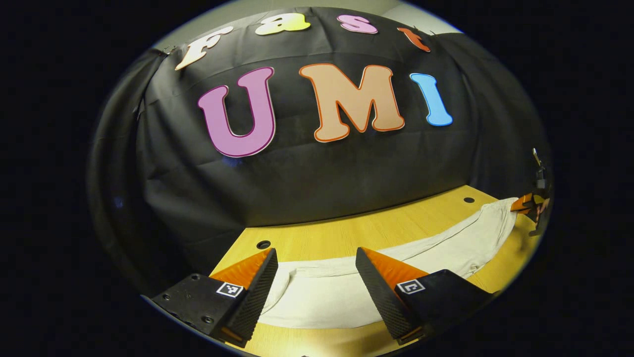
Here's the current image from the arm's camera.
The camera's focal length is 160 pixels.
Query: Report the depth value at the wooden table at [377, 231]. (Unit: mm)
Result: 461
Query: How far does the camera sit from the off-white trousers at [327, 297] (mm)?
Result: 241
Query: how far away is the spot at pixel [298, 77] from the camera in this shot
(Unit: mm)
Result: 392
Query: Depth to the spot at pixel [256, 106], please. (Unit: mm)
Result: 405
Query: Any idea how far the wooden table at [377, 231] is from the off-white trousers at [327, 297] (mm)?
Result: 292
